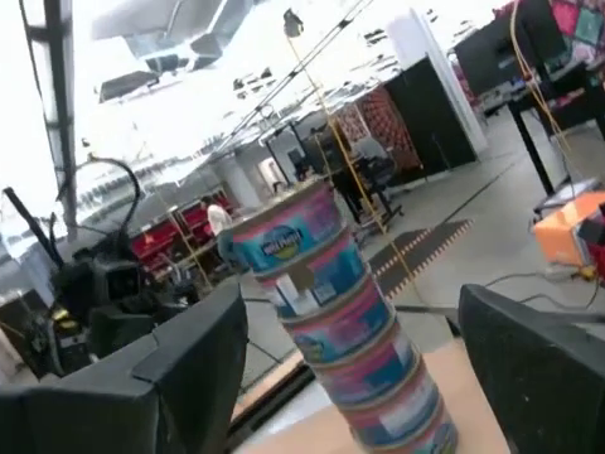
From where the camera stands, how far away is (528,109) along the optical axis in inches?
109.82

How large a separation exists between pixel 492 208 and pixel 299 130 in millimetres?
2518

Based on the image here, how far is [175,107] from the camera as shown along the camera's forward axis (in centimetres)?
481.6

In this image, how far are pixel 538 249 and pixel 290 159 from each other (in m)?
3.22

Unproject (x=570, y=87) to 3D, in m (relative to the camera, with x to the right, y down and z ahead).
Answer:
(1.694, -0.881, 2.487)

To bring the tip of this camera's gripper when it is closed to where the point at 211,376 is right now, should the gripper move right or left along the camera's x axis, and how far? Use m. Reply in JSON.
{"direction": "left", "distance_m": 0.033}

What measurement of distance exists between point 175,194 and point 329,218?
4975mm

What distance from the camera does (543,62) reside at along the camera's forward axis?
2.45 meters

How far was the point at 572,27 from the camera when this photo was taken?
2.55 m

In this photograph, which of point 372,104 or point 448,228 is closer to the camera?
point 448,228

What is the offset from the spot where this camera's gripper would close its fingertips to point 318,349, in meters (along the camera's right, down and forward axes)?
(-0.003, 0.071, 0.190)

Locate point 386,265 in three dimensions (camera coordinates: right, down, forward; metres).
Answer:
(0.811, 0.371, 3.900)

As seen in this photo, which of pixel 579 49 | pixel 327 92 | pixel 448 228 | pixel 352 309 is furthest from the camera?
pixel 327 92

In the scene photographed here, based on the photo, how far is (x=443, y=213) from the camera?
4415 millimetres

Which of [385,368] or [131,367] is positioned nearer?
[131,367]

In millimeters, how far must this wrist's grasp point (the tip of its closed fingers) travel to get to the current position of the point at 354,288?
181

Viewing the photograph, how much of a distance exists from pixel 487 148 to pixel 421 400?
593.5 centimetres

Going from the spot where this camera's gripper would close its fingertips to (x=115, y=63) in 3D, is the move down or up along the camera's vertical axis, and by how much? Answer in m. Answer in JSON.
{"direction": "up", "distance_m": 1.489}

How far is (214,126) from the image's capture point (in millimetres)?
4994

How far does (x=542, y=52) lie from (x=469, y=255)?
4.911 feet

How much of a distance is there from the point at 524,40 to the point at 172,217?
159.19 inches

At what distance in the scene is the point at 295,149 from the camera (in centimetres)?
519.2

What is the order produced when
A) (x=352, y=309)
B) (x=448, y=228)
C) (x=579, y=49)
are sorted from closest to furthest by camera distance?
(x=352, y=309) < (x=579, y=49) < (x=448, y=228)

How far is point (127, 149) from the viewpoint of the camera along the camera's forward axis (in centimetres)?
486.9

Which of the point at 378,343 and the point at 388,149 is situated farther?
the point at 388,149

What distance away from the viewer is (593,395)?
0.06 m

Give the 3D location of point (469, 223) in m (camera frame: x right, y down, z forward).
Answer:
(1.579, -0.030, 3.778)
